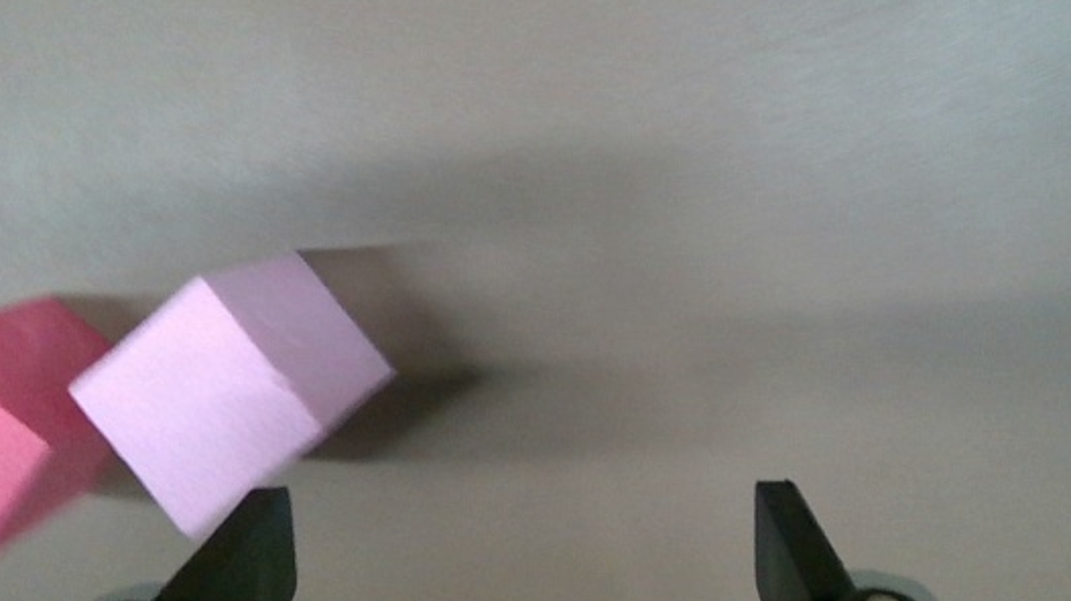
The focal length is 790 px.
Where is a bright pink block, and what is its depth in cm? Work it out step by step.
Pixel: (11, 447)
Edge pixels: (17, 305), (17, 535)
Size in pixels = 535 − 305 = 230 px
True size ≈ 8.1 cm
Distance = focal length × true size / size in pixels = 790 × 8.1 / 230 = 27.8 cm
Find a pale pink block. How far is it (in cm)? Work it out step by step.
Pixel: (244, 368)
Edge pixels: (167, 303), (294, 459)
Size in pixels = √((294 − 167)² + (459 − 303)²) = 201 px
True size ≈ 6.2 cm
Distance = focal length × true size / size in pixels = 790 × 6.2 / 201 = 24.4 cm
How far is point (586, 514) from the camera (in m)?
0.294
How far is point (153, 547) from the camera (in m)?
0.317
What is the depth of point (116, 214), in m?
0.305
